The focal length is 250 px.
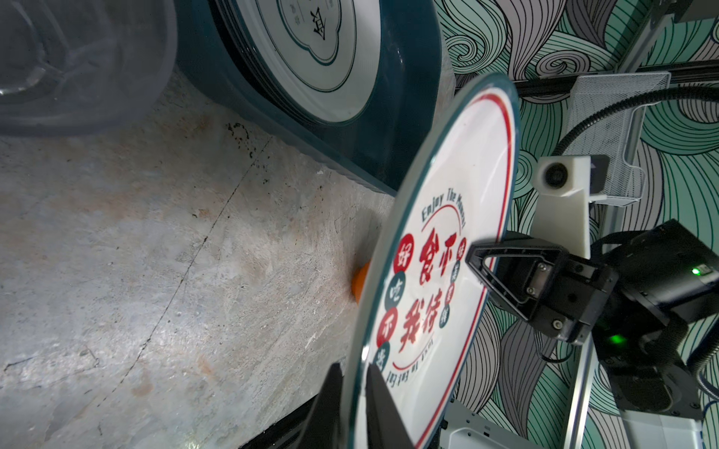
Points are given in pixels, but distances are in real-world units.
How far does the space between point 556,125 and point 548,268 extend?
2.288ft

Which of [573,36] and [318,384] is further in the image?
[573,36]

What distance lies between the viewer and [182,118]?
0.174 meters

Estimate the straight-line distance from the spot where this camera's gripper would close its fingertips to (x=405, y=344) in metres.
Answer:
0.052

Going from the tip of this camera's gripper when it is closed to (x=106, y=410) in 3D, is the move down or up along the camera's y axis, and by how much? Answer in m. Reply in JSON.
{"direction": "down", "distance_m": 0.057}

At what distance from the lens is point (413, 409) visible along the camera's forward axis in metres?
0.167

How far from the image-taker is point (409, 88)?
41.5 cm

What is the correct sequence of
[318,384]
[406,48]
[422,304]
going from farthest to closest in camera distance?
[406,48]
[318,384]
[422,304]

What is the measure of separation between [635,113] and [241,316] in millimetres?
886

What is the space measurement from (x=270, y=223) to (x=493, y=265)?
0.692 ft

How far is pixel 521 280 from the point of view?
0.217m

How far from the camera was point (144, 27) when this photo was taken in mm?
93

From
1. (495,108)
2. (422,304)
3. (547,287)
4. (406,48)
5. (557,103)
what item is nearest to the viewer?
(495,108)

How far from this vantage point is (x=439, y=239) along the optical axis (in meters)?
0.139

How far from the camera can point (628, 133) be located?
0.541m

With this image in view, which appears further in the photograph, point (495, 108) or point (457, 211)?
point (457, 211)

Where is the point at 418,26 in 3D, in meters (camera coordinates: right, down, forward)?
(0.092, -0.272, 0.357)

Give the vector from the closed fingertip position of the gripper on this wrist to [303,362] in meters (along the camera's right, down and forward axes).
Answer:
(-0.065, 0.110, 0.235)

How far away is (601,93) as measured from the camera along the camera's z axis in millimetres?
602

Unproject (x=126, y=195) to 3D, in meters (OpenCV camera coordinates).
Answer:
(-0.140, -0.021, 0.155)

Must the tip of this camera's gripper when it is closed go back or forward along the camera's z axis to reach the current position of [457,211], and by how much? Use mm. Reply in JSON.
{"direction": "forward", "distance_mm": 54}

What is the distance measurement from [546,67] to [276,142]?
777 millimetres

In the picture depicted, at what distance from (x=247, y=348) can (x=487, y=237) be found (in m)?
0.242

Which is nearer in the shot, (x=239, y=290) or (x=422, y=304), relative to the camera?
(x=422, y=304)

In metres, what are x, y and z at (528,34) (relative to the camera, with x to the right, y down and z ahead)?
(0.405, -0.426, 0.584)

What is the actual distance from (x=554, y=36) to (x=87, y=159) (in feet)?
2.738

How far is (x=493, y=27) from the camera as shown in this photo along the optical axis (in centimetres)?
58.6
